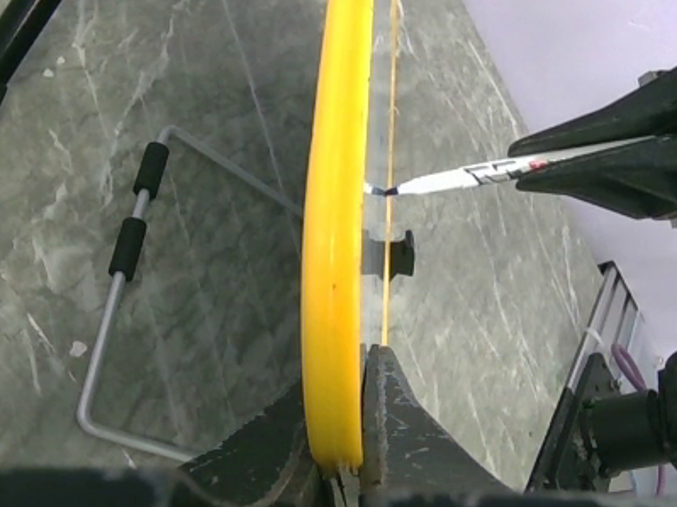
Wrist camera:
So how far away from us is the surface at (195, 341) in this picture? 30.1 centimetres
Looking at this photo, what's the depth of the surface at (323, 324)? 7.8 centimetres
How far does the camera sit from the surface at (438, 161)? 54.0 centimetres
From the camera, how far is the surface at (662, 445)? 50.2 centimetres
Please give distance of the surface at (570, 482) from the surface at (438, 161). 27.5 centimetres
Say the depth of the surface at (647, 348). 77.0 centimetres
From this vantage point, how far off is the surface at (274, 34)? 42.9 centimetres
